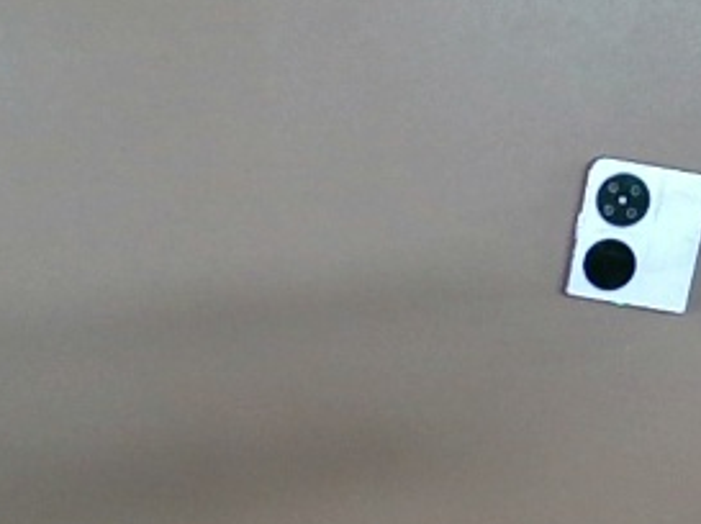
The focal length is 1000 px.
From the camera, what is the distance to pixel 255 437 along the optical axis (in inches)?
26.07

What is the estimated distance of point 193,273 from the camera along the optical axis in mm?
651

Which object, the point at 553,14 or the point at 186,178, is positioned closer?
the point at 553,14

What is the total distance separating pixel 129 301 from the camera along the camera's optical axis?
660 millimetres

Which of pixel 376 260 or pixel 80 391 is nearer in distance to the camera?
pixel 376 260

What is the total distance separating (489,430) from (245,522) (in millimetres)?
180

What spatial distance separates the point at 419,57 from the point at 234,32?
11.3 cm

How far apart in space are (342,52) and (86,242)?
206 mm

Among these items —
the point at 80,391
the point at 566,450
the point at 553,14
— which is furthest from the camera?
the point at 80,391

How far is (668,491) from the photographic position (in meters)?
0.625

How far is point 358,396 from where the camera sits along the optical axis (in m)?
0.647

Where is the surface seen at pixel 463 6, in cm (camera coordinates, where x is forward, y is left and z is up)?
(59.9, -6.8, 15.0)

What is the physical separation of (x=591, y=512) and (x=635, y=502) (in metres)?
0.029

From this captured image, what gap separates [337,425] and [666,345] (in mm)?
218

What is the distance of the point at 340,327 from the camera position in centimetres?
64.2

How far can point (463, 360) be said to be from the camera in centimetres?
63.2

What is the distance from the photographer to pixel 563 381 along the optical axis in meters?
0.624

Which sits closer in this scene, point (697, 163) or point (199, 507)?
point (697, 163)

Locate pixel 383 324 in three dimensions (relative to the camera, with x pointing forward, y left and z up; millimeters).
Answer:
(637, -22, -41)

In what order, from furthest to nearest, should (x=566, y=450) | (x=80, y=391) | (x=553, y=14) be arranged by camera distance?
(x=80, y=391) → (x=566, y=450) → (x=553, y=14)

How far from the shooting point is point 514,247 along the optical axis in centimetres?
61.7

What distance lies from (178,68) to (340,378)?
0.218 metres

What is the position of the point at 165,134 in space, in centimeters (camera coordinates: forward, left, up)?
(63.9, 11.4, 7.8)
